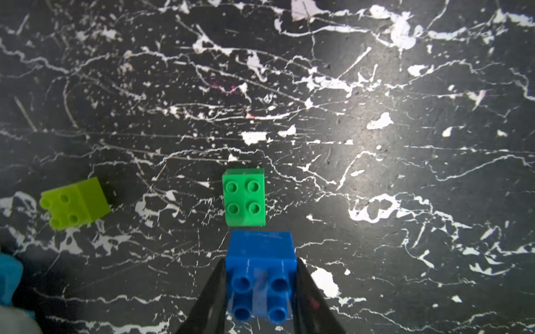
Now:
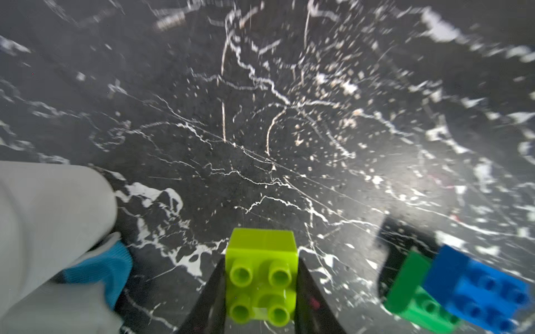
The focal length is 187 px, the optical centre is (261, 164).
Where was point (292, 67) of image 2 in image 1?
[52, 35]
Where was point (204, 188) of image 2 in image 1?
[44, 179]
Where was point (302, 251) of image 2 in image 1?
[146, 198]
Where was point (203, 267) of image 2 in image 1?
[81, 244]
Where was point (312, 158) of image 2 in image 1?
[112, 114]
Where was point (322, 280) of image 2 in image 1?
[174, 215]
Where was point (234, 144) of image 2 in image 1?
[45, 130]
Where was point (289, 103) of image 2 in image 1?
[68, 72]
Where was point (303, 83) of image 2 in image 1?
[69, 47]
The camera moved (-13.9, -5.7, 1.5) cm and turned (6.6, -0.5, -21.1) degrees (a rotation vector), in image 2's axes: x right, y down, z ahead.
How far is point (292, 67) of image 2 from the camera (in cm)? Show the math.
Match in image 1: (52, 35)
Lens distortion: small, but non-square pixels can throw off triangulation
Depth by eye ≈ 13.9 cm
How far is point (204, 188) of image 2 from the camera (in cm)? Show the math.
Match in image 1: (44, 179)
Lens distortion: small
Corrected for the turn = (44, 179) rotated by (-6.6, 0.5, 21.1) degrees = (55, 122)
Disparity in x = 55 − 204 = -149 px
Pixels from centre = 55 − 261 = -206 px
Depth = (focal length × move right − pixels from centre × move ahead) / disparity = (187 × (-13.9) − (-206) × 1.5) / (-149) = (-2599.3 − (-309)) / (-149) = -2290.3 / (-149) = 15.4 cm
